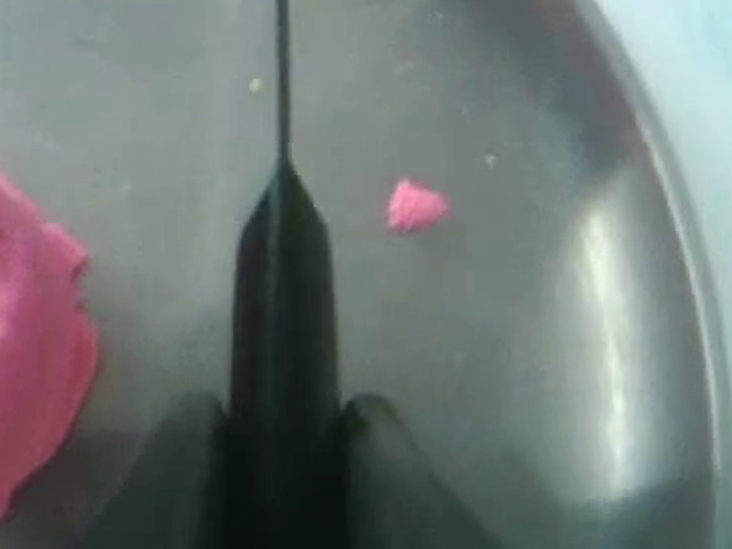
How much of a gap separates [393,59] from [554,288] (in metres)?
0.053

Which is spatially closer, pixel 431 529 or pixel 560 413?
pixel 431 529

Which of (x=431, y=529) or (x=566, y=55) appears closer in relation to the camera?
(x=431, y=529)

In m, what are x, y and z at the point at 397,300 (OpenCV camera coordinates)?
(0.005, 0.005, 0.178)

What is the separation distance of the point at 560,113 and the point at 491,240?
30 millimetres

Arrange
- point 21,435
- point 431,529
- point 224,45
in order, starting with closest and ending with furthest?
1. point 431,529
2. point 21,435
3. point 224,45

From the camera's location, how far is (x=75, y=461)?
0.161 m

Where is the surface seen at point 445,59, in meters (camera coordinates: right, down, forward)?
(0.015, -0.042, 0.193)

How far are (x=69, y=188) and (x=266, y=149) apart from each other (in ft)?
0.119

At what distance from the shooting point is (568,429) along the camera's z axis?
178 mm

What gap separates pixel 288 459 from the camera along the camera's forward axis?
0.368 ft

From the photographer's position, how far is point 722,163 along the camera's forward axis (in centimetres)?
19.9

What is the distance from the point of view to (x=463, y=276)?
0.182 m

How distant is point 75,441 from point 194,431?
6.0cm

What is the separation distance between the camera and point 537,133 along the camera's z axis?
0.192 metres

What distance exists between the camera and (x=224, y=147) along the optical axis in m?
0.180

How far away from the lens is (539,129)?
0.192 m
